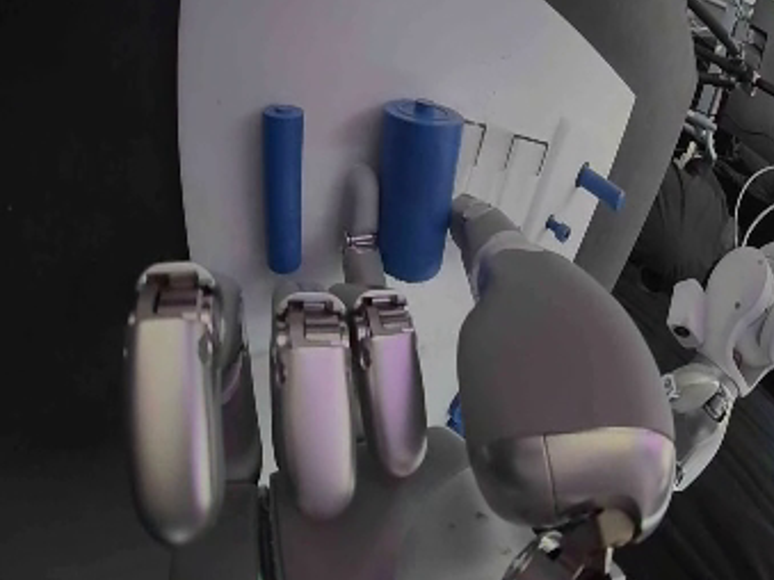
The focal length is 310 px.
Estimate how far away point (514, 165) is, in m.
0.164
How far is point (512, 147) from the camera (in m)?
0.155
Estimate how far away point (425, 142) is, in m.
0.110
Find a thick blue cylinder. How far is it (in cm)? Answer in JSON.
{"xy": [421, 140], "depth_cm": 11.0}
